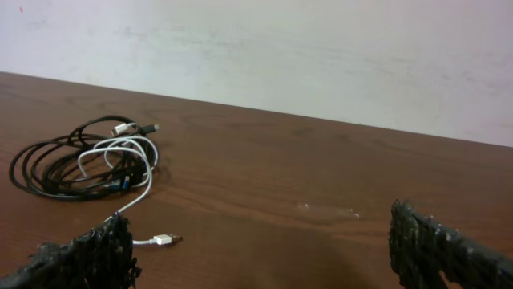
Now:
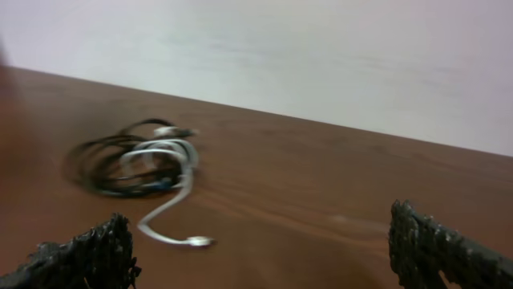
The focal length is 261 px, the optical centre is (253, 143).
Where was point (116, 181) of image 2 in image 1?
[71, 184]
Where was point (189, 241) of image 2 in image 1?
[154, 240]
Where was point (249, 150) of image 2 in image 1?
[216, 144]
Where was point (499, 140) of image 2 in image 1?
[448, 124]
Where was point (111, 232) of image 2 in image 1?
on the gripper
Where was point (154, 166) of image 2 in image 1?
[113, 165]
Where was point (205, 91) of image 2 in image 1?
[169, 86]
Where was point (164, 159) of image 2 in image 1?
[124, 157]
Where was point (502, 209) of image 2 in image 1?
[451, 188]
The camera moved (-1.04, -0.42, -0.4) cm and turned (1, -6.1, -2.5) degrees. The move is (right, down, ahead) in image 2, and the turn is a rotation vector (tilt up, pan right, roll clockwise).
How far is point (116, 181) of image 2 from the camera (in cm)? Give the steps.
Match in image 1: (71, 184)
Lens distortion: small
With the camera's turn undone = (71, 184) rotated by (-1, 6.1, 2.5) degrees = (108, 179)
Shift in x = 108 - 116 = -8 px, too small to triangulate
Depth by eye ≈ 38.4 cm
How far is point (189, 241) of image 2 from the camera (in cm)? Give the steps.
Match in image 1: (154, 240)
Lens distortion: small
With the camera's turn undone = (154, 240) rotated by (-1, 6.1, 2.5) degrees = (180, 238)
Shift in x = 180 - 189 = -9 px, too small to triangulate
Depth by eye ≈ 29.4 cm
